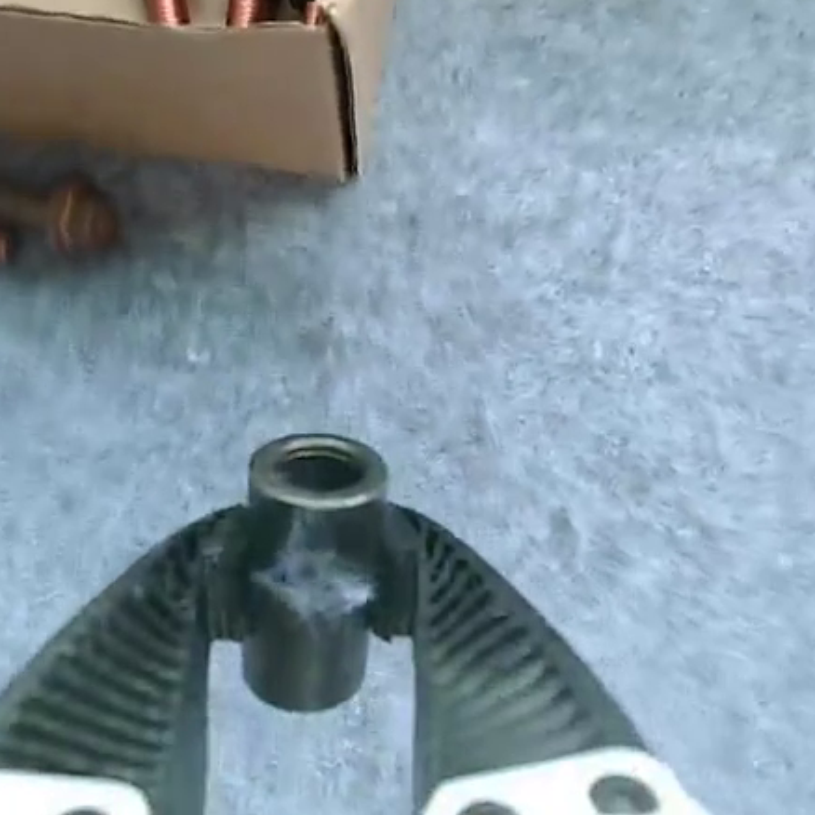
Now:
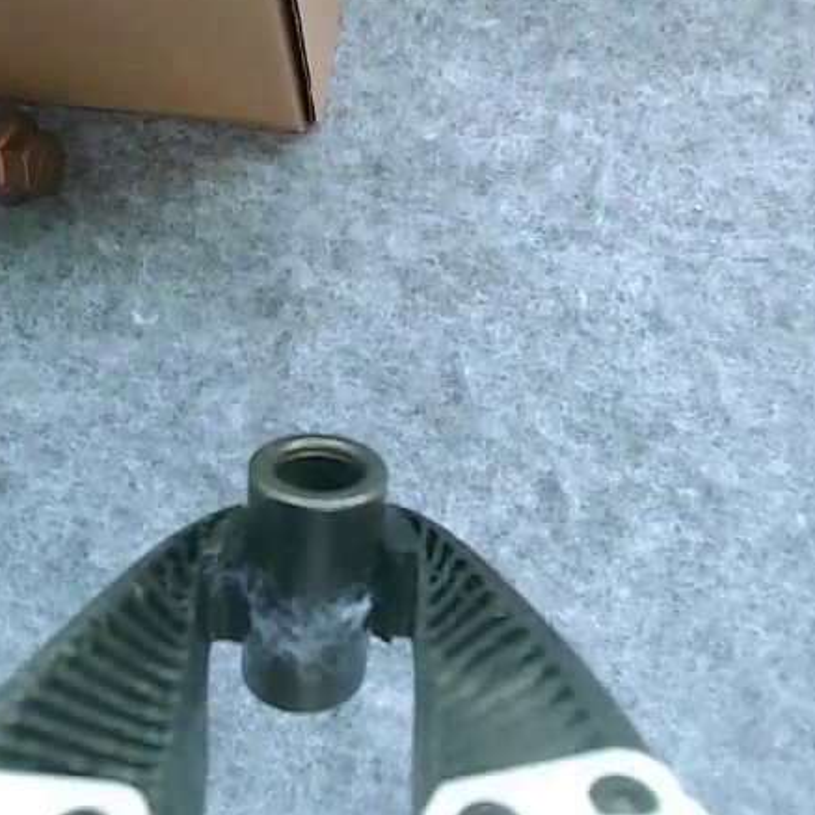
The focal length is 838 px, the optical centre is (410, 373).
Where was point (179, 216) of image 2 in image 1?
[231, 259]
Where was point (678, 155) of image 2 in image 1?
[690, 216]
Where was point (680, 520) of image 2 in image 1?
[676, 556]
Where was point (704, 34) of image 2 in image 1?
[719, 101]
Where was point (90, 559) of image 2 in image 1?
hidden
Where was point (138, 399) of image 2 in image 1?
[192, 428]
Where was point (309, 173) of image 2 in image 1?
[350, 222]
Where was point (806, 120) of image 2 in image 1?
[810, 186]
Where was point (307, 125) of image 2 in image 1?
[349, 176]
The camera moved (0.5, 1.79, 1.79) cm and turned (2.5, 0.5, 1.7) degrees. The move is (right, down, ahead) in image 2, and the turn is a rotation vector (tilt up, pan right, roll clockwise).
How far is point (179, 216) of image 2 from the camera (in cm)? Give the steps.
Match in image 1: (231, 259)
Lens distortion: small
With the camera's turn undone = (231, 259) rotated by (-2.5, -0.5, -1.7) degrees = (221, 301)
Disparity in y = 301 - 216 = 85 px
Pixels from centre = 301 - 373 = -72 px
Depth = (focal length * move down - pixels from centre * move ahead) / disparity = (838 * 1.79 - (-72) * 1.79) / 85 = (1500.02 - (-128.88)) / 85 = 1628.9 / 85 = 19.2 cm
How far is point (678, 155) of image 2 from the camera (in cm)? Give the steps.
Match in image 1: (690, 216)
Lens distortion: small
With the camera's turn undone = (690, 216) rotated by (-2.5, -0.5, -1.7) degrees = (676, 246)
Disparity in y = 246 - 155 = 91 px
Pixels from centre = 246 - 373 = -127 px
Depth = (focal length * move down - pixels from centre * move ahead) / disparity = (838 * 1.79 - (-127) * 1.79) / 91 = (1500.02 - (-227.33)) / 91 = 1727.35 / 91 = 19.0 cm
